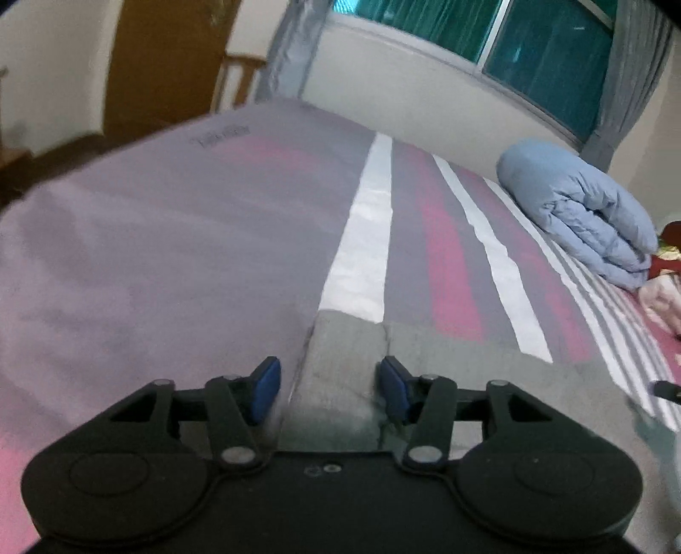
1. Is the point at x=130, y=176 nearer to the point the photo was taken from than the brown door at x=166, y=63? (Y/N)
Y
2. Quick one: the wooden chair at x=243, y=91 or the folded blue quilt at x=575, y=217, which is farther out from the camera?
the wooden chair
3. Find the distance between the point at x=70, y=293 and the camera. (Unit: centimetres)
15.5 cm
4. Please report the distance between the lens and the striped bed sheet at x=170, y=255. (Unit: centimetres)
21.5 cm
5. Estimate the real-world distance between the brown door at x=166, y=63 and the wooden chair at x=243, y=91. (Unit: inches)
18.1 in
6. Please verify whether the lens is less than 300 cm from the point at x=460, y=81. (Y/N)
Y
